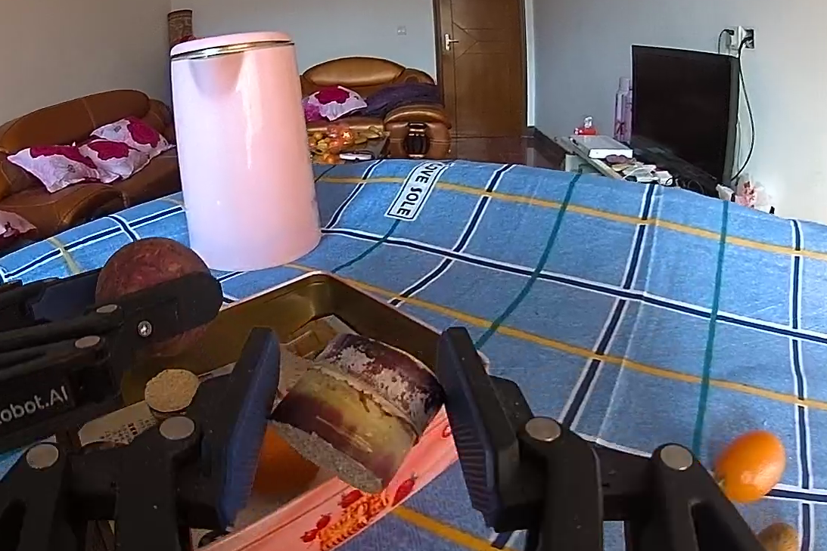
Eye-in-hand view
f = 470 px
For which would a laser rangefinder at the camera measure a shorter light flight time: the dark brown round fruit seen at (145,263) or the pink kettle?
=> the dark brown round fruit
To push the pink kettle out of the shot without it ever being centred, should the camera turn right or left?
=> right
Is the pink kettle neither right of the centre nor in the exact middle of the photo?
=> yes
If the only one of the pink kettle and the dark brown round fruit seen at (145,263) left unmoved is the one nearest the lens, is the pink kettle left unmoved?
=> no
